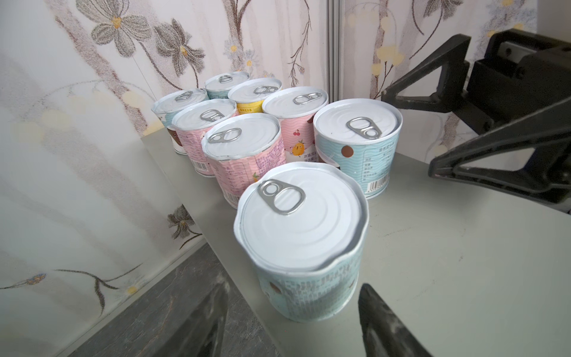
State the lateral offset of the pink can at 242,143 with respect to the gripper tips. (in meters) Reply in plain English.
From here, 0.041 m left.
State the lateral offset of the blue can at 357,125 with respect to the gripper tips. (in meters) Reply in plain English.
From here, 0.058 m right.
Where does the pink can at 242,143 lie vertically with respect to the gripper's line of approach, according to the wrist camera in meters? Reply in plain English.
Jog 0.033 m up.
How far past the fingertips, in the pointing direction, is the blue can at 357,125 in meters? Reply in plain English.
Close to 0.107 m.
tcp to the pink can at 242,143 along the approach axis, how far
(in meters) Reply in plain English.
0.108 m ahead.
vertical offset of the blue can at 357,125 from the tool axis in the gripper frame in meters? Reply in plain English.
0.048 m up.
